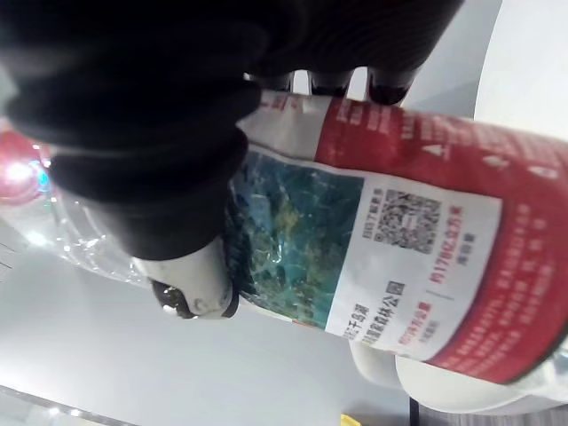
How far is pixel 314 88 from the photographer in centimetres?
9.1

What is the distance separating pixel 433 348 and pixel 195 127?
87 millimetres

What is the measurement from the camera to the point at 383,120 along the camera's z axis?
0.080m

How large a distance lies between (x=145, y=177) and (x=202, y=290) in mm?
40

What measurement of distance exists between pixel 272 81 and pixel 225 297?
6.9 centimetres

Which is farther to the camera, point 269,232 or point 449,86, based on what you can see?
point 449,86

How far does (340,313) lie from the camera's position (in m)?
0.080

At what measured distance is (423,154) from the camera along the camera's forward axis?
73mm

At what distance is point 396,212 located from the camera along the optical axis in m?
0.070

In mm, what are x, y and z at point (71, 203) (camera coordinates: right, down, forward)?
(-71, -7, 93)

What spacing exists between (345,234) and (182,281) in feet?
0.151

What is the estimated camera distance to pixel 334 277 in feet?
0.246

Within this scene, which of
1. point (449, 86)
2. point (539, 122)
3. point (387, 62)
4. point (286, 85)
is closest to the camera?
point (387, 62)

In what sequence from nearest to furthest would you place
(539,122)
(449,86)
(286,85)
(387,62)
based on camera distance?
1. (387,62)
2. (286,85)
3. (539,122)
4. (449,86)

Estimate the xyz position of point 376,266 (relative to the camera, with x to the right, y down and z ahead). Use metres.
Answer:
(0.027, 0.012, 0.072)

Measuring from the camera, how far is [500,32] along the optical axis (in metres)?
0.342

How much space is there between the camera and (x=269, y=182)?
0.246 ft

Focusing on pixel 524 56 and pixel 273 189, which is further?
pixel 524 56

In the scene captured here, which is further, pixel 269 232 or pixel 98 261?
pixel 98 261

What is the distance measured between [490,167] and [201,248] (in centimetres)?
7.9

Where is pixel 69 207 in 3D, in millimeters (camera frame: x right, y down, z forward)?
(-72, -5, 93)

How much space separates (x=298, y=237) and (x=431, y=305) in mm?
41

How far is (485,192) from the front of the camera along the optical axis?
0.070 m
